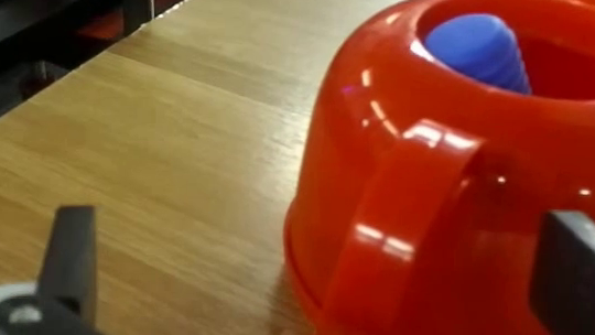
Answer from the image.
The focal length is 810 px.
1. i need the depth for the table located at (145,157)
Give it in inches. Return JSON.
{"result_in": 11.9}
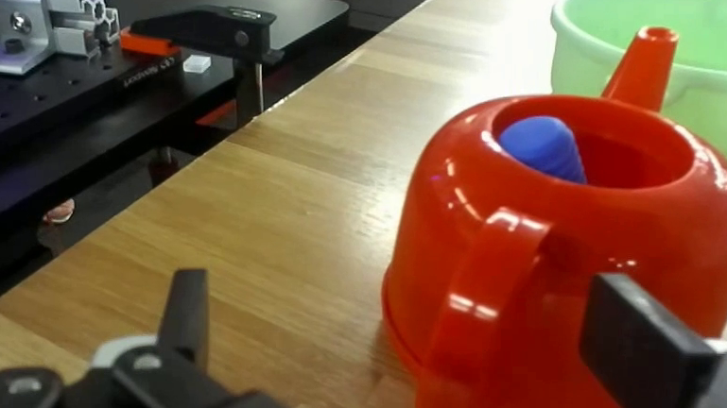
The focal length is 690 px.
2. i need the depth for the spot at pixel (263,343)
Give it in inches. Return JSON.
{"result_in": 10.0}
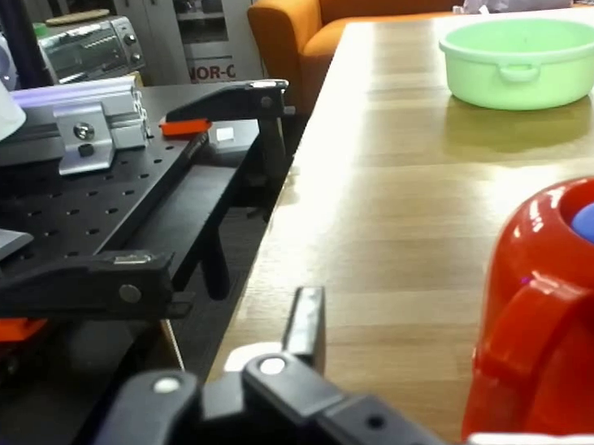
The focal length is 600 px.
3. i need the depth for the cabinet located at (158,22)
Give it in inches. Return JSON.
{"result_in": 96.4}
